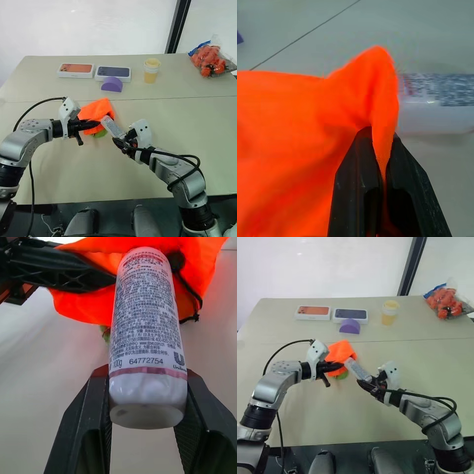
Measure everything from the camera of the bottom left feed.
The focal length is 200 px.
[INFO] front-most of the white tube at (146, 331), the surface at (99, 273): The white tube at (146, 331)
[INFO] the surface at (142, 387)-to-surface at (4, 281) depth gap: 7.0 centimeters
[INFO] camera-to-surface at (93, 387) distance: 6.8 centimeters
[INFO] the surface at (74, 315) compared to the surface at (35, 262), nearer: The surface at (35, 262)
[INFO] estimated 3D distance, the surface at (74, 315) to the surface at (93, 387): 10.5 centimeters
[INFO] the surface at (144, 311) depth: 8.0 centimeters
